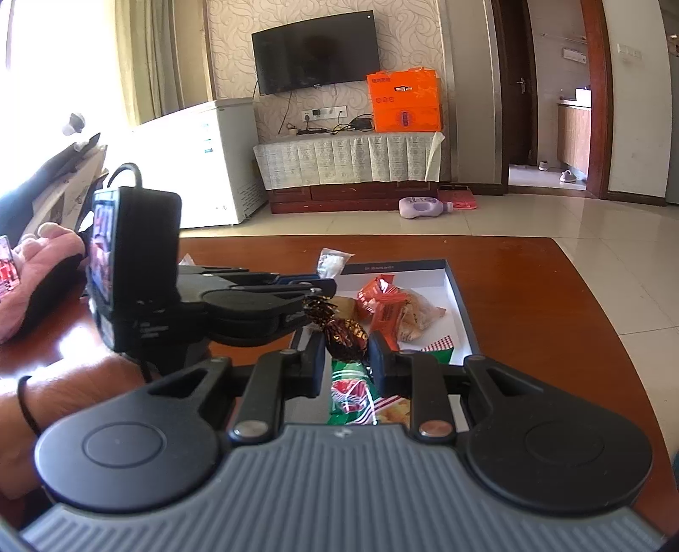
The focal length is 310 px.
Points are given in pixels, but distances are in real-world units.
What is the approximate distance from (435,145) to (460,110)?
534mm

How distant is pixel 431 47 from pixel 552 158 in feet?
7.421

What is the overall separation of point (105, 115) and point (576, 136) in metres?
4.336

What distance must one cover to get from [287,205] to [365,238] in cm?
172.0

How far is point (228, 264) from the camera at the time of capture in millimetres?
557

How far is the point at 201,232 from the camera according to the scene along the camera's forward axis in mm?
2119

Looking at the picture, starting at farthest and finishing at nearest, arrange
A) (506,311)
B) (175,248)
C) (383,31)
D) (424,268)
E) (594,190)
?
(594,190)
(383,31)
(424,268)
(506,311)
(175,248)

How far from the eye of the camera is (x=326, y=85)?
2108 mm

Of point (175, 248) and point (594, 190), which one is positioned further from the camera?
point (594, 190)

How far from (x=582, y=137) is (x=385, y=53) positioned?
218.4cm

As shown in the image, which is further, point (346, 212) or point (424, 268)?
point (346, 212)

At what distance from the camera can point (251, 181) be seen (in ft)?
7.260

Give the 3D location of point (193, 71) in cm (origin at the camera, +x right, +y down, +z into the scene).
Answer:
(-135.4, -165.9, 215.8)

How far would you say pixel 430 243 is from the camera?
540mm

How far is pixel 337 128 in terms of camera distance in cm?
224.8

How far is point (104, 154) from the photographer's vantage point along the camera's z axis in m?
1.069

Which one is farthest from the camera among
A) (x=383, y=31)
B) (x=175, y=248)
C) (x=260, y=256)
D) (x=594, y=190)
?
(x=594, y=190)

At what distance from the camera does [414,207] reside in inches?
72.80

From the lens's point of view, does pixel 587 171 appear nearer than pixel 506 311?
No

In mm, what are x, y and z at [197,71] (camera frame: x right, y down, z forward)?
(-1317, -1657, 2153)

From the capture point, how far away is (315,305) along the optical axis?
19.7 centimetres

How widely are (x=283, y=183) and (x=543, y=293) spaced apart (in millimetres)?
1968

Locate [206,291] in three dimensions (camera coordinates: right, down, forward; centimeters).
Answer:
(-8.5, 1.9, 17.6)
